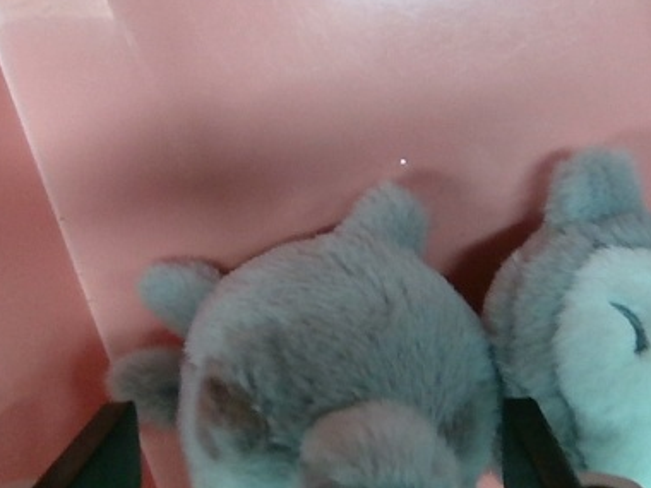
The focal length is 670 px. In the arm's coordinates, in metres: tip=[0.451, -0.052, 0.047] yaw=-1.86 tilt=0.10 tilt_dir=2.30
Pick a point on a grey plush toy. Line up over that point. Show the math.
Grey plush toy: pixel (646, 339)
Where the gripper would land: (319, 416)
Error right in the image ≈ 0.073 m
Error up in the image ≈ 0.028 m
Image right, in the arm's axes = (cos(yaw), sin(yaw)) = (cos(-1.86), sin(-1.86)) = (-0.285, -0.958)
Image up, in the arm's axes = (-sin(yaw), cos(yaw)) = (0.958, -0.285)
Move = error right × image right + error up × image up = 0.073 × (-0.285, -0.958) + 0.028 × (0.958, -0.285) = (0.006, -0.078) m
New position = tip + move = (0.451, -0.052) + (0.006, -0.078) = (0.457, -0.130) m
Distance to move = √(0.006² + (-0.078)²) = 0.078 m
Lined up to begin with (within 0.02 m)? 0.078 ≥ 0.02, so no
